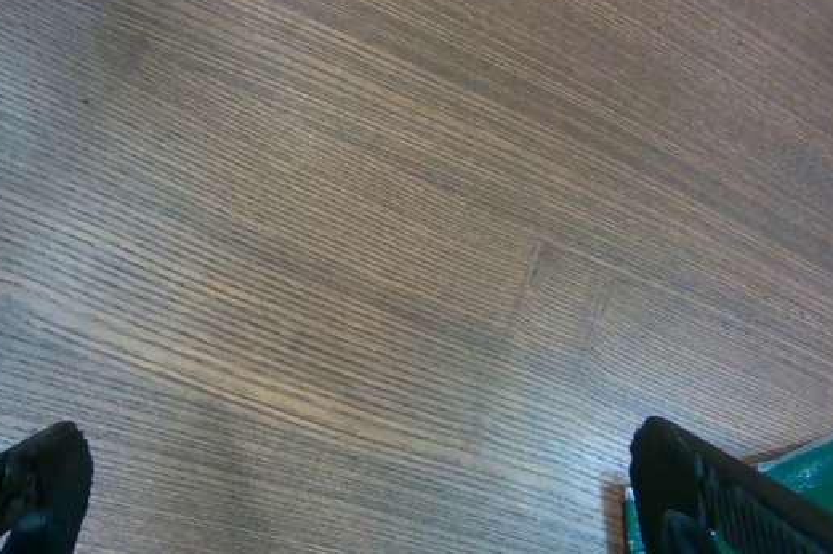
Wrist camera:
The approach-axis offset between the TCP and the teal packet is 0.107 metres.
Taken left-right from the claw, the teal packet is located 0.217 metres to the right.
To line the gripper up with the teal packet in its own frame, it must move 0.121 metres down.
